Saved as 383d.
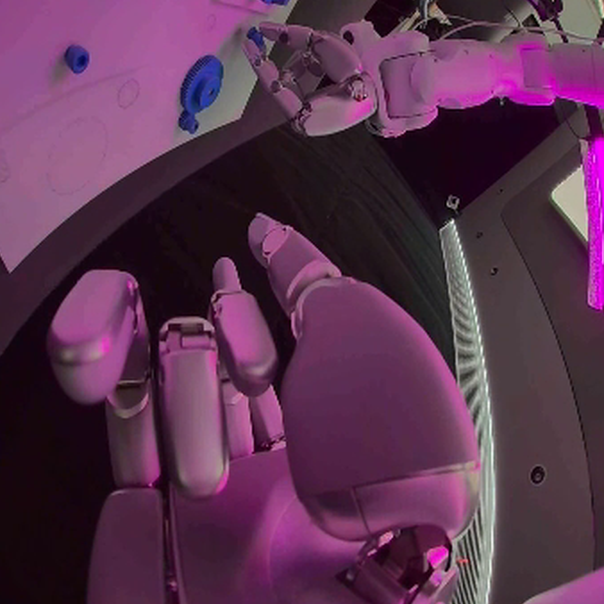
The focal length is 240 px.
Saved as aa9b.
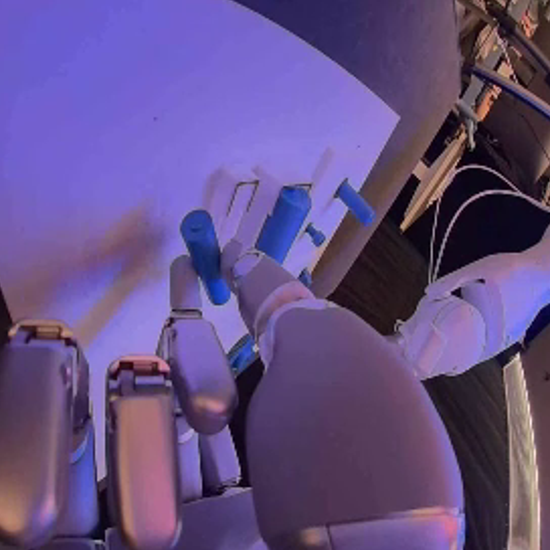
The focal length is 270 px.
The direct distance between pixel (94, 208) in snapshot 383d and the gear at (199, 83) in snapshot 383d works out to 16.5 centimeters.
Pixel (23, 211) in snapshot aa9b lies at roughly 6.7 centimeters from the camera.
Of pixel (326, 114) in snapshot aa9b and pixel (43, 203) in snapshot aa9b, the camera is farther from pixel (326, 114) in snapshot aa9b.
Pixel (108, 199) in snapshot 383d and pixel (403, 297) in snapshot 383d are 163.5 centimeters apart.
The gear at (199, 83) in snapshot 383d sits 20.8 centimeters from the camera.
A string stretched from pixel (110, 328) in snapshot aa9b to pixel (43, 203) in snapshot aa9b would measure 8.2 centimeters.
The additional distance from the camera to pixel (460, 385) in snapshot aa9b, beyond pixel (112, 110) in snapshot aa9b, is 166.9 centimeters.
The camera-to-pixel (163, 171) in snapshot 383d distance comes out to 30.4 centimeters.
